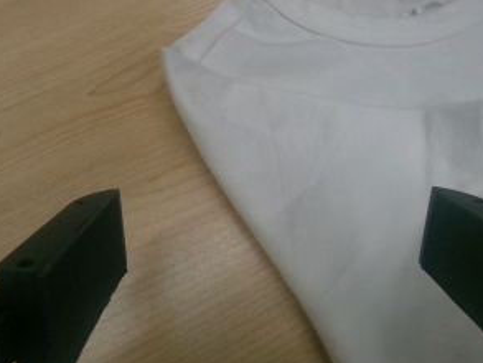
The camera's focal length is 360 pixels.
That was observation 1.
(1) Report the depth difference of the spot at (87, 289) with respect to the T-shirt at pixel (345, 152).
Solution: -2.7 inches
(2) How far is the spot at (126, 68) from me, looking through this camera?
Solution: 5.9 inches
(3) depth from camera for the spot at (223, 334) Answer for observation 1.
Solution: 4.5 inches
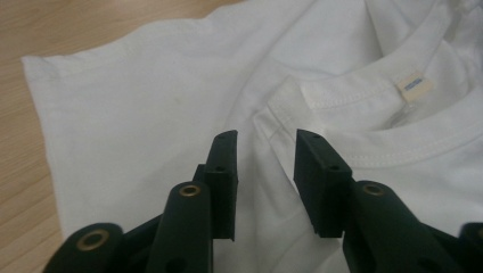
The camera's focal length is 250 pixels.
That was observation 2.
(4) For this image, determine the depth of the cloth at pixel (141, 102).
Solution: 6.1 inches
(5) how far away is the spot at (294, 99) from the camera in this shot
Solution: 5.4 inches
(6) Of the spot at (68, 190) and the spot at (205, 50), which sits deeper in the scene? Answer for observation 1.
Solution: the spot at (205, 50)
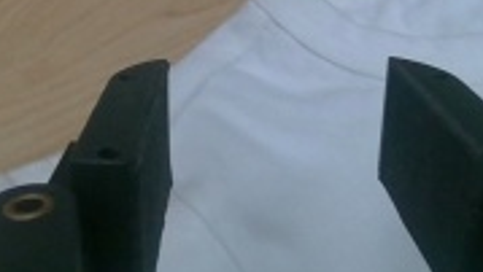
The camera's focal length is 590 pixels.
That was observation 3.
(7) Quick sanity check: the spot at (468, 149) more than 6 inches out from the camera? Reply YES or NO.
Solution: NO
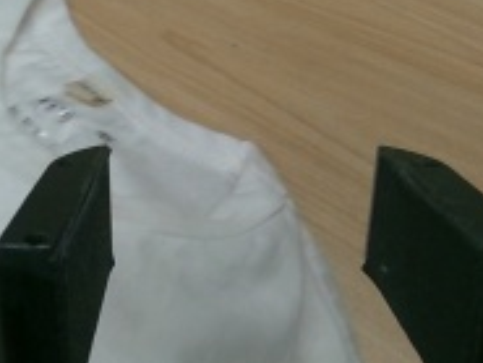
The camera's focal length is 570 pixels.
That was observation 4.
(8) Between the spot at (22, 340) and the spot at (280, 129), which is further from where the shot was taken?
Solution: the spot at (280, 129)
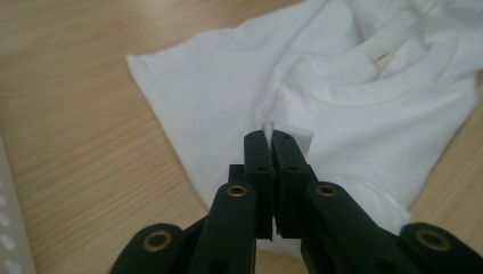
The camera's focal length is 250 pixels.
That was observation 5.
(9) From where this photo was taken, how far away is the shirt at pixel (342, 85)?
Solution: 8.3 inches
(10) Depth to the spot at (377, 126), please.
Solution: 7.5 inches
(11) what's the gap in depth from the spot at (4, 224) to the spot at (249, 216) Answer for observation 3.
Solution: 4.1 inches
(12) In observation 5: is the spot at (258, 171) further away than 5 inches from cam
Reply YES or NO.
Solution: NO
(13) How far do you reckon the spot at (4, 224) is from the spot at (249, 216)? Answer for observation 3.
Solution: 4.2 inches
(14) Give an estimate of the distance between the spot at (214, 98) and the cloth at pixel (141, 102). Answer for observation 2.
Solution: 1.8 inches
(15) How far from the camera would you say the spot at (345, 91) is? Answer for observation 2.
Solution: 6.0 inches
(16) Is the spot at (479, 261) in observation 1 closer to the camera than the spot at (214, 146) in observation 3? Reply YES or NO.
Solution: YES
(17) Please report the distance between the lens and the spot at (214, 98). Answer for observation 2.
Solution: 6.3 inches
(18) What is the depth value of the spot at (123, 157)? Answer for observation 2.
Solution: 5.3 inches
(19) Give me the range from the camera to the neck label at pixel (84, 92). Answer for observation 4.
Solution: 8.5 inches
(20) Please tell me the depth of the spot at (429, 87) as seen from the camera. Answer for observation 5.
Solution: 8.3 inches
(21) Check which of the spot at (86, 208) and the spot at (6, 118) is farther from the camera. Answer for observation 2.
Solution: the spot at (6, 118)
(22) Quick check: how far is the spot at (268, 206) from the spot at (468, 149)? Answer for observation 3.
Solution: 3.8 inches
